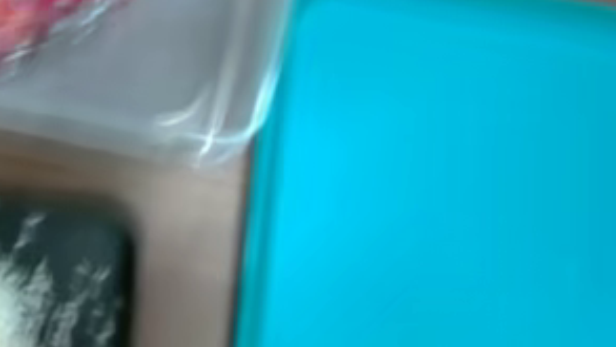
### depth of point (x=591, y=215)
Close to 469 mm.

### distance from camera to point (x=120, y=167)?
Depth: 400 mm.

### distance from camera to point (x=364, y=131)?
Depth: 434 mm.

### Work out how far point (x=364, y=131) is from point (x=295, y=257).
They're about 91 mm apart.

